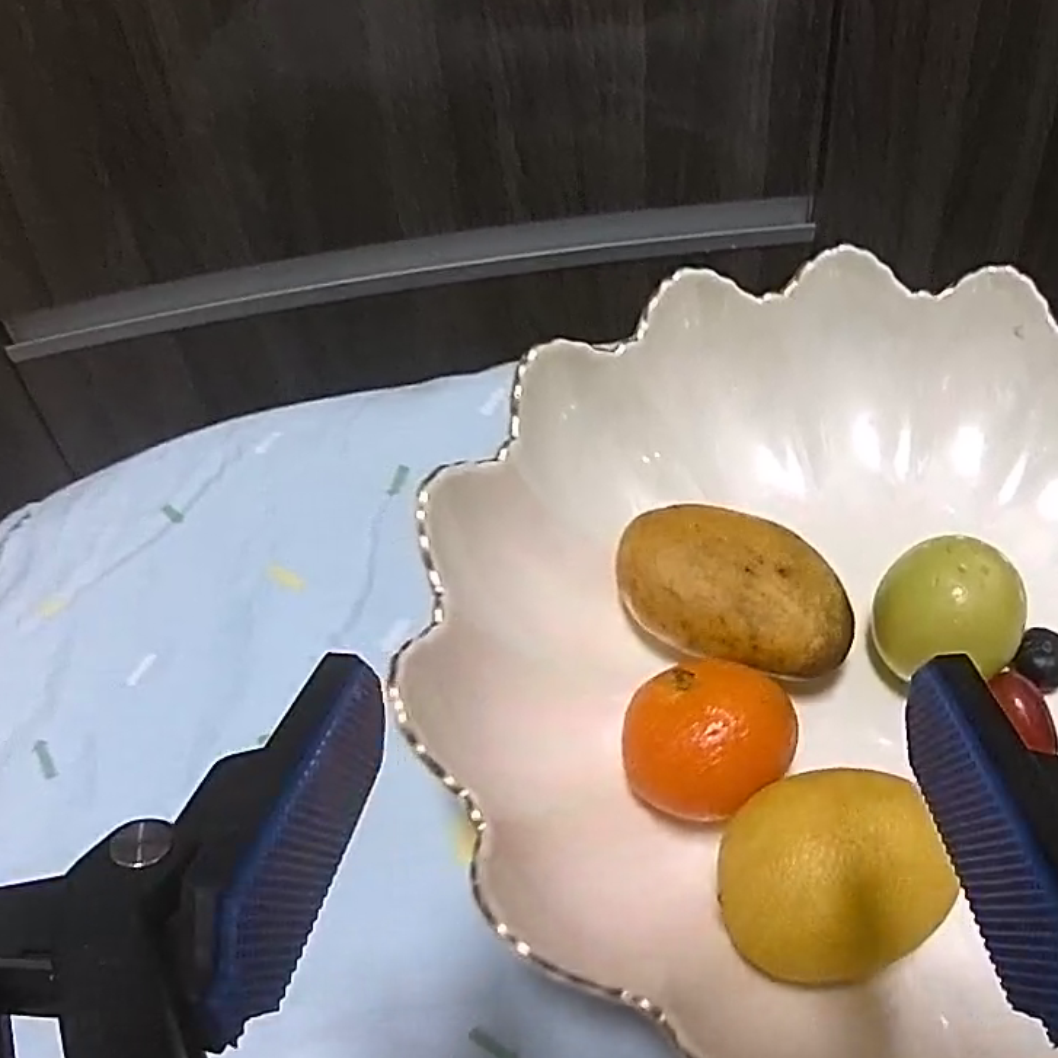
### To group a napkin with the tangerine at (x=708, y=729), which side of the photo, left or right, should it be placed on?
Right

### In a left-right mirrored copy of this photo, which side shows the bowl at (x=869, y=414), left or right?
Left

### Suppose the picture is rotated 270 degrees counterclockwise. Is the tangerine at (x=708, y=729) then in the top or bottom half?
Bottom

